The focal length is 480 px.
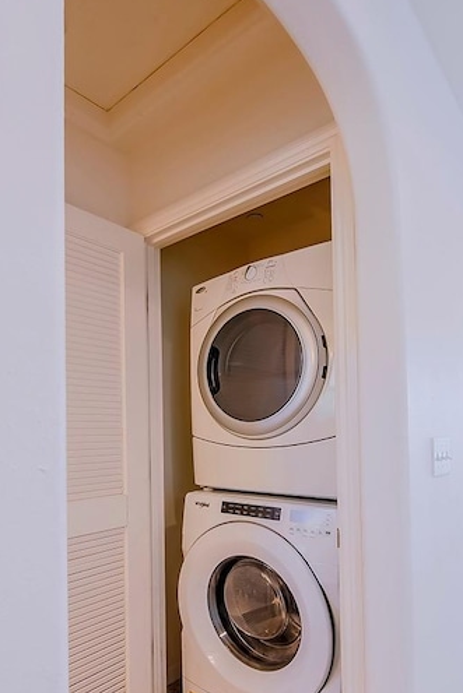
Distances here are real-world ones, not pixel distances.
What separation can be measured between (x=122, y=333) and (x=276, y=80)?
0.99 meters

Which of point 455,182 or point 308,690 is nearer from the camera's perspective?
point 308,690

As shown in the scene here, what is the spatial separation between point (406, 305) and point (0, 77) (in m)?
1.06

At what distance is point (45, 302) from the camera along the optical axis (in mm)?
436

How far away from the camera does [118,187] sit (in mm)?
2050

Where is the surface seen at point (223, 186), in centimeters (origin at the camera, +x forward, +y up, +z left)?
(170, 53, 4)

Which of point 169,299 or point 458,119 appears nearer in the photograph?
point 458,119

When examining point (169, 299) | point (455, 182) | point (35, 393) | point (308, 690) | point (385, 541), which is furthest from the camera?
point (169, 299)

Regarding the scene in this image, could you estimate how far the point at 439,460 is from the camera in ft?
4.54

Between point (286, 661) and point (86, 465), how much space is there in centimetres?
95

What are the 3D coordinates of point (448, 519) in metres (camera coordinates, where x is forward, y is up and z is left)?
(1.45, -0.52, -0.64)

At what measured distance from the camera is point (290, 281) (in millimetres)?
1658

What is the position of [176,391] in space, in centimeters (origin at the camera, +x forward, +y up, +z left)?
(225, -23, 26)

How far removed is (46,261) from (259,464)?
4.45 ft

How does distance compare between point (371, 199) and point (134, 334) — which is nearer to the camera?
point (371, 199)

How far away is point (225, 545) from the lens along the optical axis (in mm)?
1654

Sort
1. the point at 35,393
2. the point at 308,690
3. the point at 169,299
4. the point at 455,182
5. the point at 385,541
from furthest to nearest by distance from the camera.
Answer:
the point at 169,299, the point at 455,182, the point at 308,690, the point at 385,541, the point at 35,393

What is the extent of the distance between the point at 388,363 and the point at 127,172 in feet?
4.65

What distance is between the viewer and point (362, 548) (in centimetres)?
125

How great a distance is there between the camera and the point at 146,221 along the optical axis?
1964 millimetres

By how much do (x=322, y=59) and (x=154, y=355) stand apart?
1.19 meters

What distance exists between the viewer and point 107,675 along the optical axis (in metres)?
1.60

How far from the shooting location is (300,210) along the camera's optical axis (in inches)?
96.9
